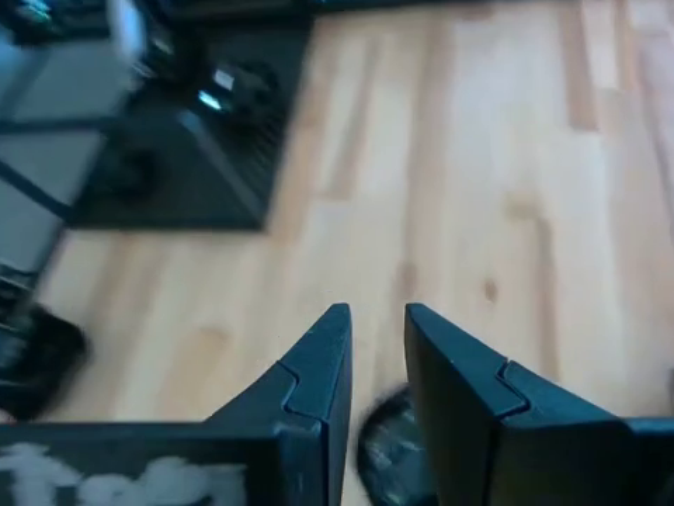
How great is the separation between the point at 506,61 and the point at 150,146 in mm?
408

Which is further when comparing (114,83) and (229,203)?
(114,83)

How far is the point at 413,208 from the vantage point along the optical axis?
0.421 meters

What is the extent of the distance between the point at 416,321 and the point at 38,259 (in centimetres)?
52.7

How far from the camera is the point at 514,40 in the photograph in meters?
0.492

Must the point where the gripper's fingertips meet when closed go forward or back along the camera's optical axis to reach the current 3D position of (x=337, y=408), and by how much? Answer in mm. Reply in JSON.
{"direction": "back", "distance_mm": 38}

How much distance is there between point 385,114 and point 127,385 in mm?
362

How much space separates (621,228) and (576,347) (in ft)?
0.362

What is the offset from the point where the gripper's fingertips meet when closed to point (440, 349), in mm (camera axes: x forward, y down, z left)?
(-26, -1, -6)

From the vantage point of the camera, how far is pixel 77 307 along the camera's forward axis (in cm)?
45.8

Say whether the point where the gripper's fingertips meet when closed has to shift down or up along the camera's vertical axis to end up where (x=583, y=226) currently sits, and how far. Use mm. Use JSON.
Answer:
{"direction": "up", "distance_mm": 39}

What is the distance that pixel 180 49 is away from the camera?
59.9cm

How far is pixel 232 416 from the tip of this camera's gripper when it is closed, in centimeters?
5.5

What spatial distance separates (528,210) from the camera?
15.45 inches

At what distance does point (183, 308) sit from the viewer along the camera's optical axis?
0.428m

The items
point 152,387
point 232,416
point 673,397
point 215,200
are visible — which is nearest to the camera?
point 232,416

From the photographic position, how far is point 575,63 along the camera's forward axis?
0.457 m

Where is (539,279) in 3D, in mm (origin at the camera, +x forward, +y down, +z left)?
(362, 21, -162)

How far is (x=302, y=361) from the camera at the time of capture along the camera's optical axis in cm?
7.7

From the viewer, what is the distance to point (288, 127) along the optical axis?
50.8 cm

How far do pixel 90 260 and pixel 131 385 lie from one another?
6.12 inches

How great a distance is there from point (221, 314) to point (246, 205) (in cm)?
10.0

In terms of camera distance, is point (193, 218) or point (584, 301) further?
point (193, 218)

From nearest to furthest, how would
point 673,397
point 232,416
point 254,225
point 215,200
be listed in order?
point 232,416 → point 673,397 → point 254,225 → point 215,200

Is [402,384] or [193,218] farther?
[193,218]

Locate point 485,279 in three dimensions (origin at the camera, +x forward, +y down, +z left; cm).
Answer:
(37.3, 2.1, -12.1)

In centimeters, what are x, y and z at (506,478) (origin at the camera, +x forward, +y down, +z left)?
(6.1, 3.0, -2.3)
